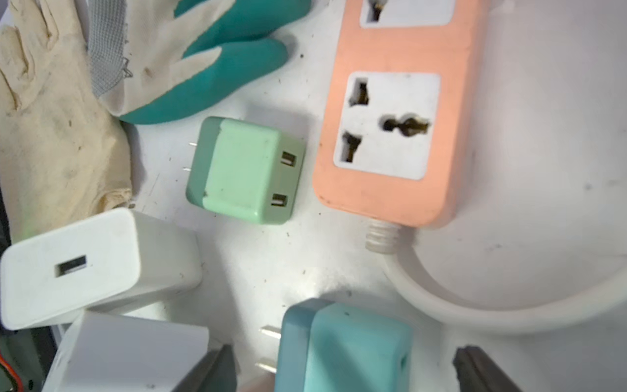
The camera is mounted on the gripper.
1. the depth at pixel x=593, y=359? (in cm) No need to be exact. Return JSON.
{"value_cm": 10}
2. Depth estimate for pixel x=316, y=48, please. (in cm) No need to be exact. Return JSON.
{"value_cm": 17}
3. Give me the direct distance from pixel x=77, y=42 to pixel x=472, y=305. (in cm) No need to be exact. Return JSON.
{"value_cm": 30}
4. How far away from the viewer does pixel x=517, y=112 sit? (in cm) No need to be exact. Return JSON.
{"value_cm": 12}
